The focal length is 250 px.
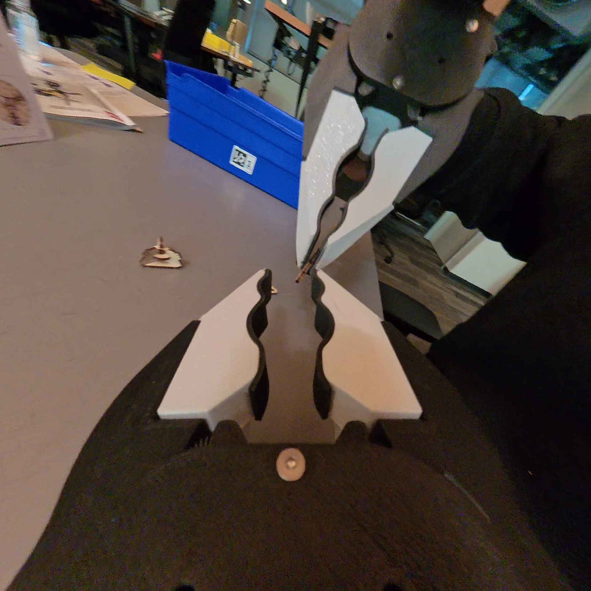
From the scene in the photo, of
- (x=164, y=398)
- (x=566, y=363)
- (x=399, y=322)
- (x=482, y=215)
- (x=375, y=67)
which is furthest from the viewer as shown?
(x=399, y=322)

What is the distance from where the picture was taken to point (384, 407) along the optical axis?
0.213 ft

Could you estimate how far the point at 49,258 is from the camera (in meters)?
0.18

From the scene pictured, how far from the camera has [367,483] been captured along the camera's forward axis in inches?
1.87

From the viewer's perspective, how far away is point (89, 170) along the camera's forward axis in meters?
0.27

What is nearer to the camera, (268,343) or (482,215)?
(268,343)

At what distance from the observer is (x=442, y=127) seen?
138mm

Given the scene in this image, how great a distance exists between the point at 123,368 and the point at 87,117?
1.276ft

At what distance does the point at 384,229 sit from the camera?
325.3 cm

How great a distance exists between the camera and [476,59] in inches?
5.08

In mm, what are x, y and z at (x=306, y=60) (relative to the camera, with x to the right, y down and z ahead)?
(57, -1201, 1266)

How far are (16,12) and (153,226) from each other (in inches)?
18.86

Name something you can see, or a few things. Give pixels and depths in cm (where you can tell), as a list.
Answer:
- pin [301,277]
- blue bin [224,128]: 39.2 cm
- grey table [96,198]: 24.8 cm

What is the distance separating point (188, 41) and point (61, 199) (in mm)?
2423

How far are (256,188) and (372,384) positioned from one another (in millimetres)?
439

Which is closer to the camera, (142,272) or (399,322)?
(142,272)

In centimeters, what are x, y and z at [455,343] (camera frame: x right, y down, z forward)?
(17.7, 5.2, 27.4)

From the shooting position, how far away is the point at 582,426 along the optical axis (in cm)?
16.0
